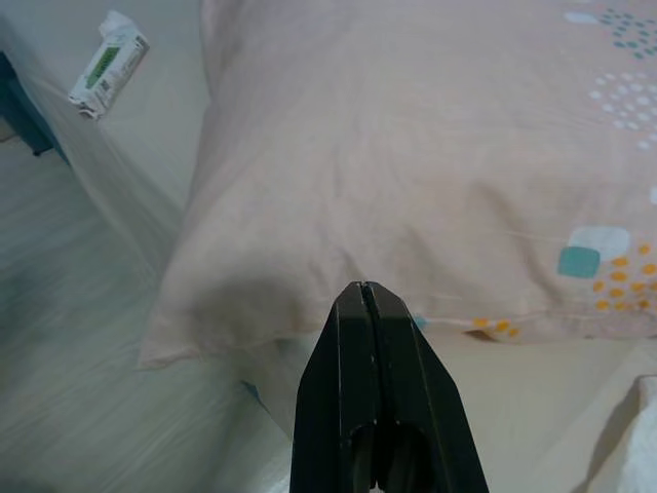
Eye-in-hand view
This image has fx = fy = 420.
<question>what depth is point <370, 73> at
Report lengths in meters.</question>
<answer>0.244 m</answer>
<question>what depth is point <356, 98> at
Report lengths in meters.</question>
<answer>0.236 m</answer>
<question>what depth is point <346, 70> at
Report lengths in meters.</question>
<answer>0.247 m</answer>
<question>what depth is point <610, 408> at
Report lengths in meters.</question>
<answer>0.301 m</answer>
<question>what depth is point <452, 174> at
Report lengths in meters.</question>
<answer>0.218 m</answer>
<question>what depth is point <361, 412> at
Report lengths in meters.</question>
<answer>0.066 m</answer>
